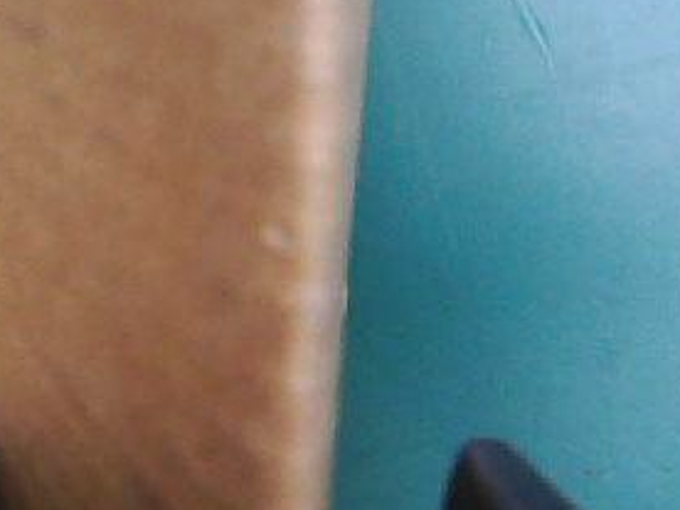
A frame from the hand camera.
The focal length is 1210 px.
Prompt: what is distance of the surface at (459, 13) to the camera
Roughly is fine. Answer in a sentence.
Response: The estimated depth of the surface at (459, 13) from the camera is 17 cm.

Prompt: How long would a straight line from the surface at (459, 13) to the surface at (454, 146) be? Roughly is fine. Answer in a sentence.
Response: The Euclidean distance from the surface at (459, 13) to the surface at (454, 146) measures 2 cm.

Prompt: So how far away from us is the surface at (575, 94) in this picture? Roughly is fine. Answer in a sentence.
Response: The camera is separated from the surface at (575, 94) by 17 cm.

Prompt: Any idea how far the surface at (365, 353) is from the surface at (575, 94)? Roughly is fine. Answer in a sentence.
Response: In the real scene, the surface at (365, 353) and the surface at (575, 94) are separated by 5 cm, point to point.

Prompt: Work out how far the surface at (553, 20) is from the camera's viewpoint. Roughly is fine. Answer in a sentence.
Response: Looking through the camera, the surface at (553, 20) is about 17 cm away.

